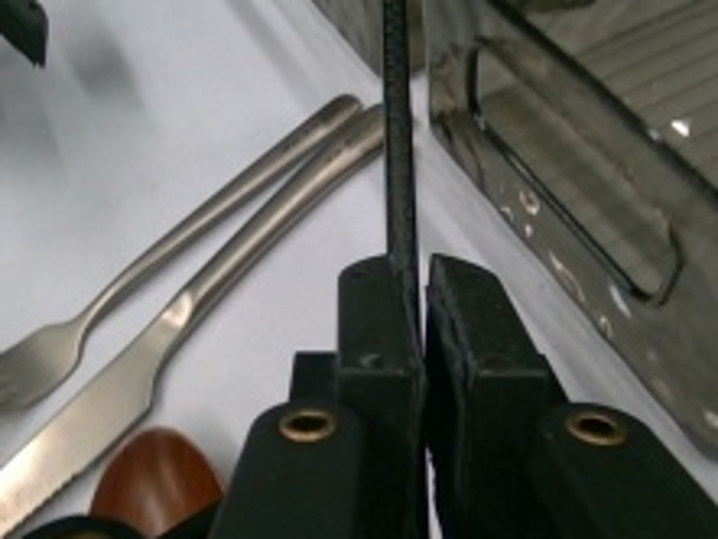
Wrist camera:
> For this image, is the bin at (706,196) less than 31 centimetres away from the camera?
yep
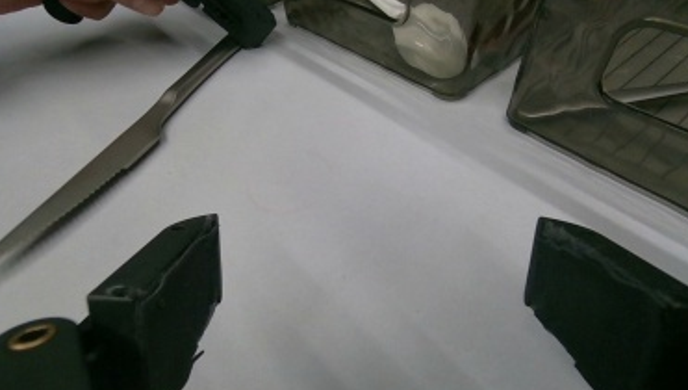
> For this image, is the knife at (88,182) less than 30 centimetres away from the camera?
yep
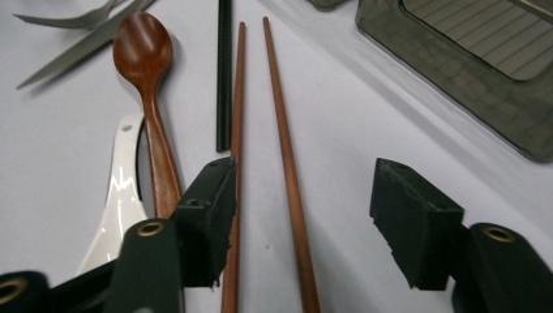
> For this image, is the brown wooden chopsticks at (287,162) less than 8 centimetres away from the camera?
nope
